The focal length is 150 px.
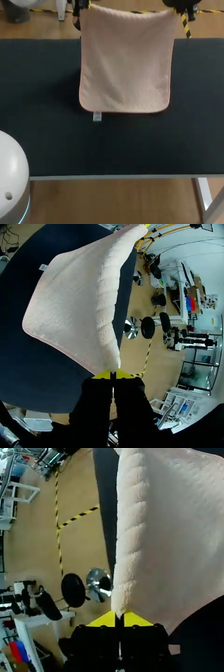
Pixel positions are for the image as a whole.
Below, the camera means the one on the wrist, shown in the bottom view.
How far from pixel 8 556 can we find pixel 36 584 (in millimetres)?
1755

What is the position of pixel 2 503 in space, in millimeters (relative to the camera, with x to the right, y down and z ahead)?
(-2557, -1254, 2733)

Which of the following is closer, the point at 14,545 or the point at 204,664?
the point at 204,664

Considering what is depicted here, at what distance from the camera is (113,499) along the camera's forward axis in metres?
0.50

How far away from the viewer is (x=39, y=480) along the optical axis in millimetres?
2349

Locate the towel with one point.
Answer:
[184, 516]

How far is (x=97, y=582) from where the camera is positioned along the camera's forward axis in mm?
1459

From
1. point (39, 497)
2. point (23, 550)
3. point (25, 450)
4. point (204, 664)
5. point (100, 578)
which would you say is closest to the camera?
point (204, 664)

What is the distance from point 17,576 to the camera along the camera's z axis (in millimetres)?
2922

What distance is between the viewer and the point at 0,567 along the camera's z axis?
352.4cm

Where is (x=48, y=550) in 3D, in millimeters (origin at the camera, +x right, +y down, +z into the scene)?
(-908, -131, 2067)

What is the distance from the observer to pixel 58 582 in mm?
1934

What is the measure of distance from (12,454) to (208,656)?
3.01 meters

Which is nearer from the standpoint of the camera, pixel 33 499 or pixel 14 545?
pixel 33 499

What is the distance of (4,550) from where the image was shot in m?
3.68

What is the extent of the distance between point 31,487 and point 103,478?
2.33 m

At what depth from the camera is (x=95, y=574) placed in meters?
1.49

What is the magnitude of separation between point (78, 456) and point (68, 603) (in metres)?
1.79
